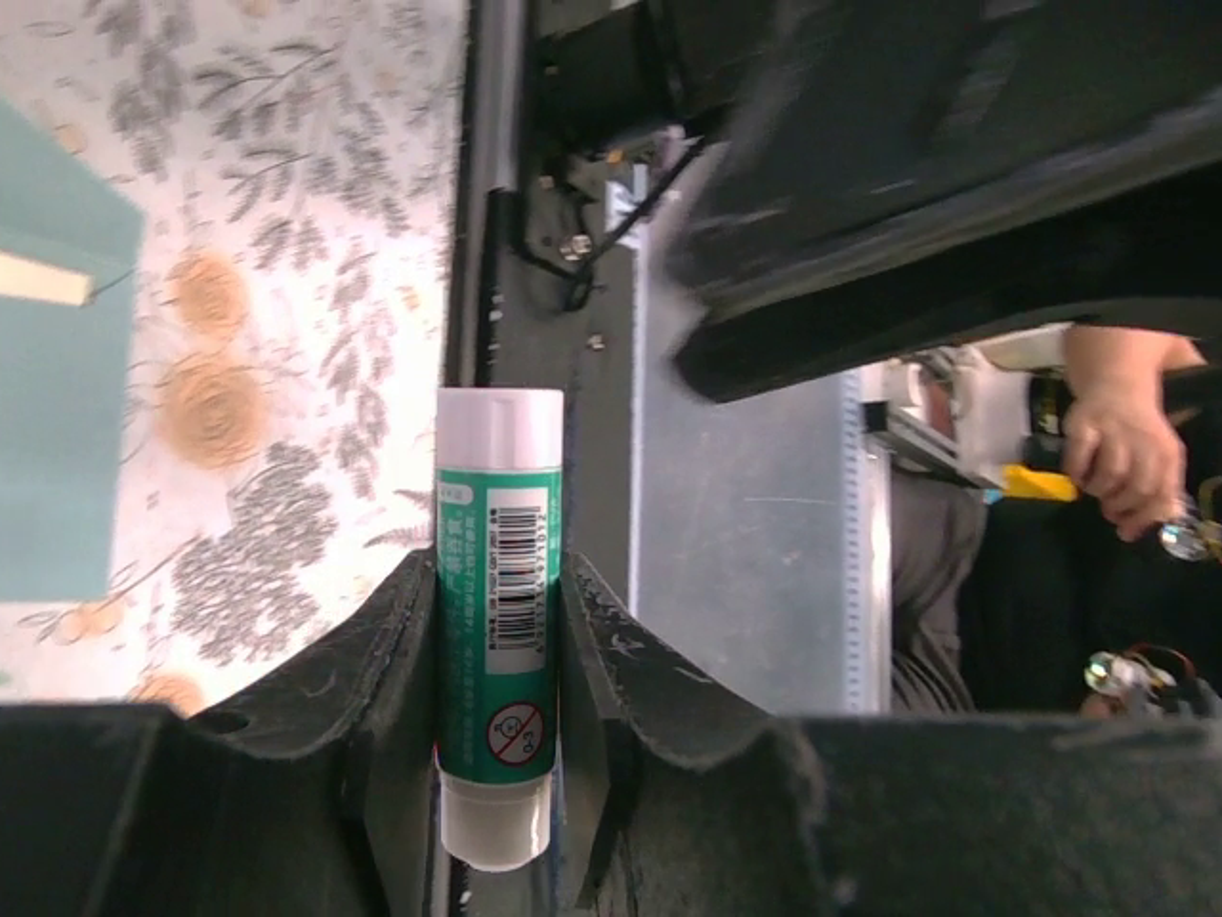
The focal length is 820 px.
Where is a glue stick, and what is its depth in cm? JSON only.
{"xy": [497, 438], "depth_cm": 11.7}
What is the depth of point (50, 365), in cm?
25.2
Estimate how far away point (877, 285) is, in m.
0.153
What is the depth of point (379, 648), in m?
0.096
